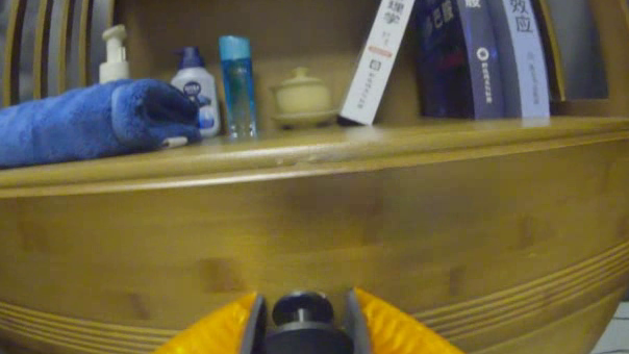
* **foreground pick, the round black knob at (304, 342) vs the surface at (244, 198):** the round black knob at (304, 342)
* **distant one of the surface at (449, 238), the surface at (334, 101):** the surface at (334, 101)
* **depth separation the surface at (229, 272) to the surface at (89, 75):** 22 centimeters
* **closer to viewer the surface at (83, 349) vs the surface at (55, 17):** the surface at (83, 349)
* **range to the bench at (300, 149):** 16 centimeters
